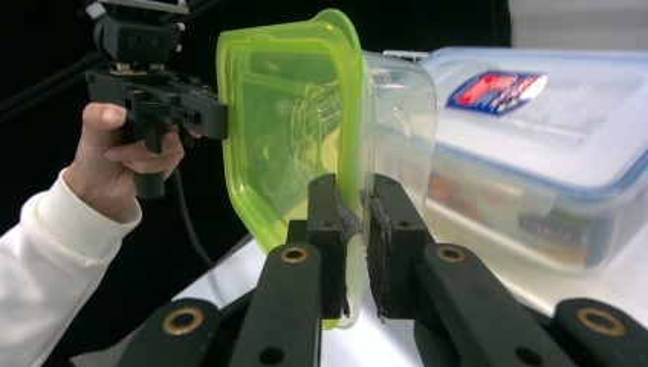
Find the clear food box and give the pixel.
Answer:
(537, 153)

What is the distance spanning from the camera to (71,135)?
0.95 m

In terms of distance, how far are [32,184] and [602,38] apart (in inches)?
80.38

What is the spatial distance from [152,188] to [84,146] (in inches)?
2.38

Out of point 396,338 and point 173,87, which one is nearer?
point 173,87

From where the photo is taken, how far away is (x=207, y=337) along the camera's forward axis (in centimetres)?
5.0

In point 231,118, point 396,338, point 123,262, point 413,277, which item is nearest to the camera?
point 413,277

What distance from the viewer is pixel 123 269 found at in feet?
4.09

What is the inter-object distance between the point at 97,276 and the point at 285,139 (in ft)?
0.95

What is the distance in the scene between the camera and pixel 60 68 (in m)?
0.89

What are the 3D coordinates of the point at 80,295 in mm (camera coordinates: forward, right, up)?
(337, -248, -115)

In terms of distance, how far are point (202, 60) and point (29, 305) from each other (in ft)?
3.07

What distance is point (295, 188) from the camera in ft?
0.61

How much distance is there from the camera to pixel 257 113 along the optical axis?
189 millimetres

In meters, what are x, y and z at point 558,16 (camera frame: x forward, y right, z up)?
(1.384, 0.987, 0.702)

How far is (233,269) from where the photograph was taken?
0.60 meters

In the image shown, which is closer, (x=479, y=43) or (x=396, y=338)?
(x=396, y=338)

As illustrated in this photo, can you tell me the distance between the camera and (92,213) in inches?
11.90
